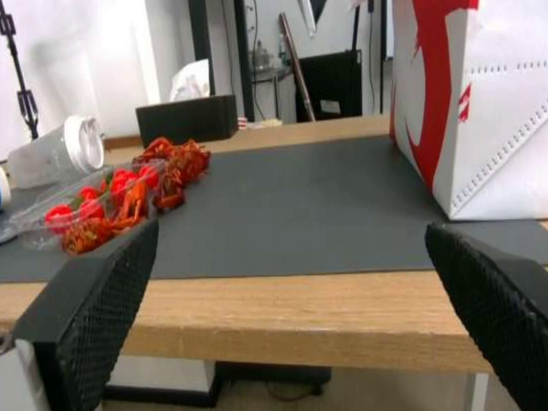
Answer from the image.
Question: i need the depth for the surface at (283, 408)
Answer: Estimated at 45.0 in.

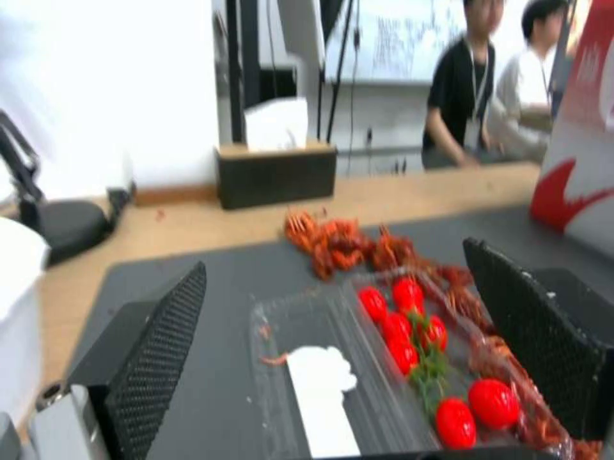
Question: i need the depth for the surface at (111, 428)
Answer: Estimated at 2.7 in.

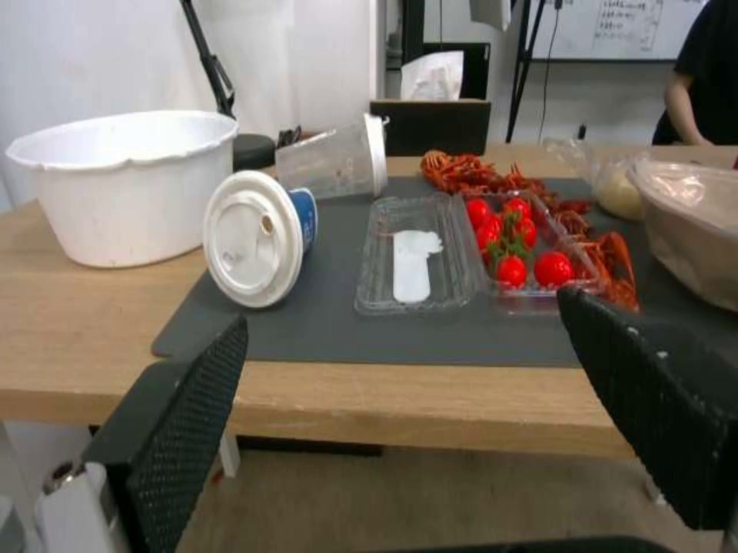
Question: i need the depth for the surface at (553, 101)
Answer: Estimated at 105.4 in.

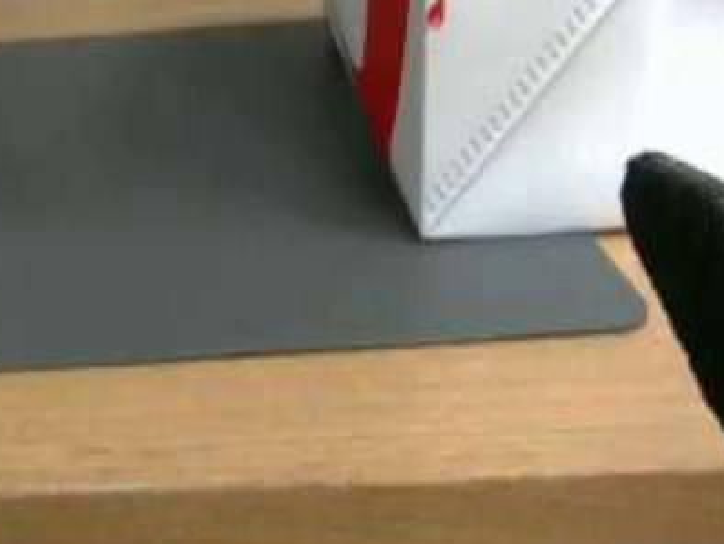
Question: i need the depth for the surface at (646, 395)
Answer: Estimated at 11.3 in.

